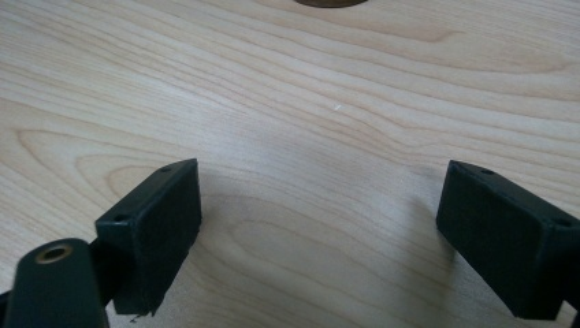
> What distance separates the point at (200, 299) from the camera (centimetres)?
around 9.0 cm
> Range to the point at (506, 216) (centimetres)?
around 6.5 cm
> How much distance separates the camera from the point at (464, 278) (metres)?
around 0.093 m
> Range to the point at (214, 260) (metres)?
around 0.096 m
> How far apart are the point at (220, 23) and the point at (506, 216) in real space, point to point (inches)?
around 5.6 in
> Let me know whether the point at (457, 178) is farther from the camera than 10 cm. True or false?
false
